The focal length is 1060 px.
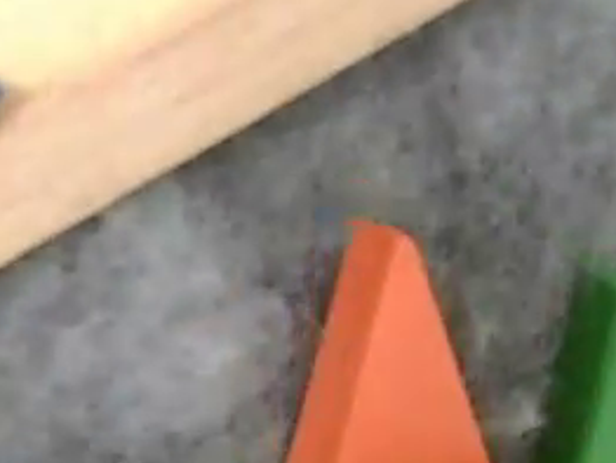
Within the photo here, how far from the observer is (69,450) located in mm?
111

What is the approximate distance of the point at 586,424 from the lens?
4.94 inches

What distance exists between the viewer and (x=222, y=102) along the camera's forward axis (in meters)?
0.098

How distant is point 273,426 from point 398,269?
1.03 inches

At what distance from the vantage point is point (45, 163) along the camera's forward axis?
3.66 inches

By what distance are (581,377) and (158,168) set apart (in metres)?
0.058

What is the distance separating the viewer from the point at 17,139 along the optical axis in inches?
3.61

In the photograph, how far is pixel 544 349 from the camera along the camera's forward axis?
12.9 cm

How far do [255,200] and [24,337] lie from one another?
0.027 meters

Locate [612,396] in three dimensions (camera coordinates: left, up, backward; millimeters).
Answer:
(-35, -19, -126)

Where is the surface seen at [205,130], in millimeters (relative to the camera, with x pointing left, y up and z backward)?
(9, 9, -98)

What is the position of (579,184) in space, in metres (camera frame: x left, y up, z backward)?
(-0.030, 0.005, -0.125)

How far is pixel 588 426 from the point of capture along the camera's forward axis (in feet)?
0.412

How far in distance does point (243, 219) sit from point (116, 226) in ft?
0.044

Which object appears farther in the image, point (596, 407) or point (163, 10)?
point (596, 407)

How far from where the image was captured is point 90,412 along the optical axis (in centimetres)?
11.1

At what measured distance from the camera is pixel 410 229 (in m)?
0.118

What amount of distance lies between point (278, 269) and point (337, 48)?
25mm
